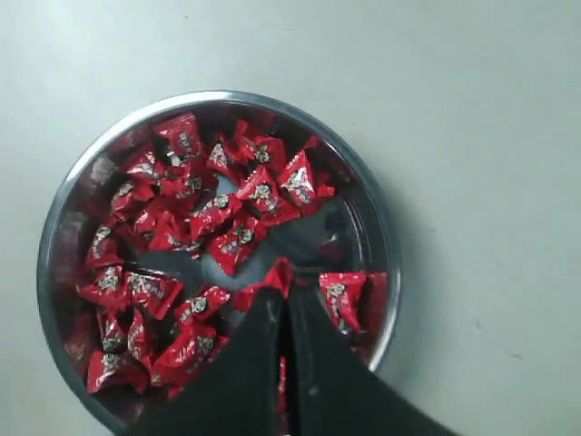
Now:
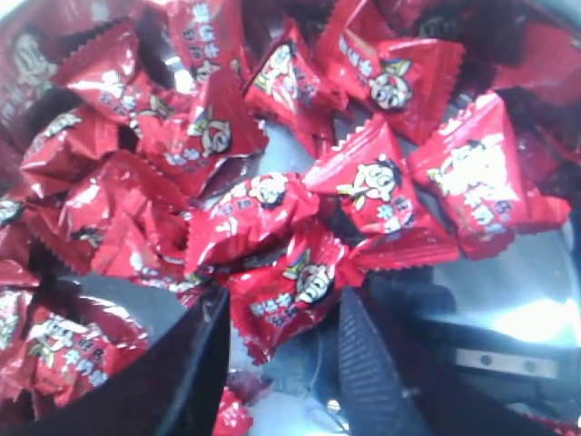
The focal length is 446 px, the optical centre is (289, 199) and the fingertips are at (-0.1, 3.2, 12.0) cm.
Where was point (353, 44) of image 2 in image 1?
[245, 140]
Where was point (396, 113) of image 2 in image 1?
[267, 163]
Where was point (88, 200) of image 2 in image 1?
[145, 219]
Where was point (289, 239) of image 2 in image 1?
[233, 220]
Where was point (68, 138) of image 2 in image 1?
[132, 194]
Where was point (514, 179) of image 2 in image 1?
[311, 182]
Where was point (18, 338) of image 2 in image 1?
[120, 285]
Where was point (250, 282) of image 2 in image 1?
[220, 240]
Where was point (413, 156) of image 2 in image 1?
[278, 179]
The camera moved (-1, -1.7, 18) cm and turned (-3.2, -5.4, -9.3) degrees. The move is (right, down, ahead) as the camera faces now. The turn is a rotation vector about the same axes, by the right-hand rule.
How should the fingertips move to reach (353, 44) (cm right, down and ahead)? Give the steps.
In image 1: (245, 140)
Lens distortion: small
Without the rotation = (245, 140) rotated by (3.2, 5.4, 9.3) degrees = (299, 112)
Parallax in y = 112 - 44 = 68 px
Pixels from centre = 112 - 199 = -87 px
Depth = (focal length * move down - pixels from centre * move ahead) / parallax = (446 * (-1.7) - (-87) * 18) / 68 = (-758.2 - (-1566)) / 68 = 807.8 / 68 = 11.9 cm
Right of the camera = (x - centre x) * depth / focal length = (353 - 289) * 11.9 / 446 = 1.7 cm
Down from the camera = (y - centre y) * depth / focal length = (44 - 199) * 11.9 / 446 = -4.1 cm
Offset = (right, down, depth) - fingertips = (1.7, -4.1, 11.9) - (-0.1, 3.2, 12.0) = (1.8, -7.3, -0.1) cm
Between the fingers? no
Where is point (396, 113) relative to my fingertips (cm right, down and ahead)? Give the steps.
In image 1: (267, 163)
Lens distortion: small
Without the rotation = (267, 163) rotated by (3.2, 5.4, 9.3) degrees = (317, 138)
Parallax in x = 317 - 396 = -79 px
Pixels from centre = 317 - 289 = 28 px
Depth = (focal length * move right - pixels from centre * move ahead) / parallax = (446 * (-1) - 28 * 18) / (-79) = (-446 - 504) / (-79) = -950 / (-79) = 12.0 cm
Right of the camera = (x - centre x) * depth / focal length = (396 - 289) * 12.0 / 446 = 2.9 cm
Down from the camera = (y - centre y) * depth / focal length = (113 - 199) * 12.0 / 446 = -2.3 cm
Offset = (right, down, depth) - fingertips = (2.9, -2.3, 12.0) - (-0.1, 3.2, 12.0) = (3.0, -5.5, 0.0) cm
Between the fingers? no
